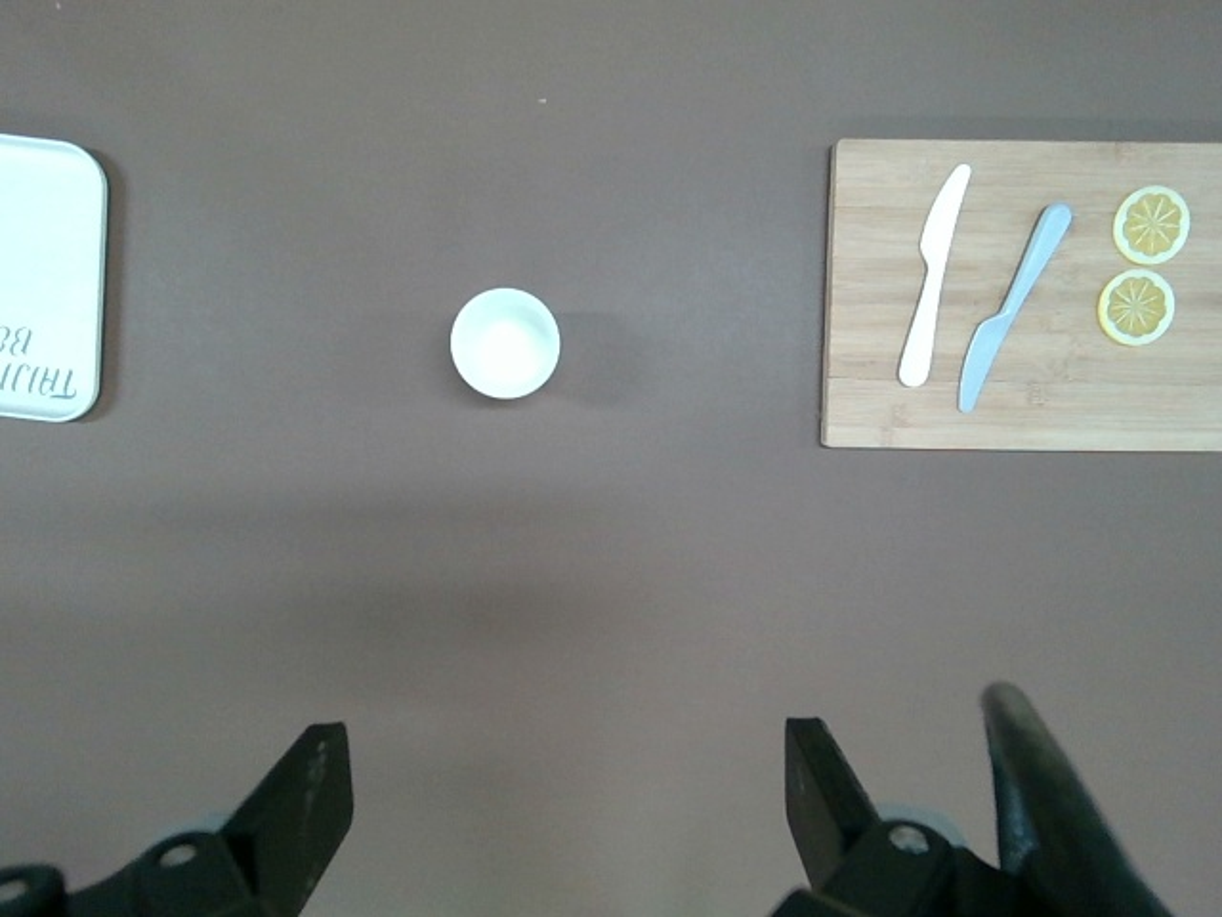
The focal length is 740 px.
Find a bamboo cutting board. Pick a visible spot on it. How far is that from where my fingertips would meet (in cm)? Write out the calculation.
Where the fingertips would meet: pixel (566, 730), depth ≈ 16.4 cm
Bamboo cutting board: pixel (1062, 390), depth ≈ 58.3 cm
Ahead = object depth - fingertip depth = 58.3 - 16.4 = 41.9 cm
Right of the fingertips ≈ 36.6 cm
Down from the fingertips ≈ -11.6 cm
Distance = sqrt(ahead^2 + right^2 + down^2) = sqrt(41.9^2 + 36.6^2 + (-11.6)^2) = 56.8 cm
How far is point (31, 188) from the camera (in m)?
0.584
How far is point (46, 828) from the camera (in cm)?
63.3
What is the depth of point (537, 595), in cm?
61.3
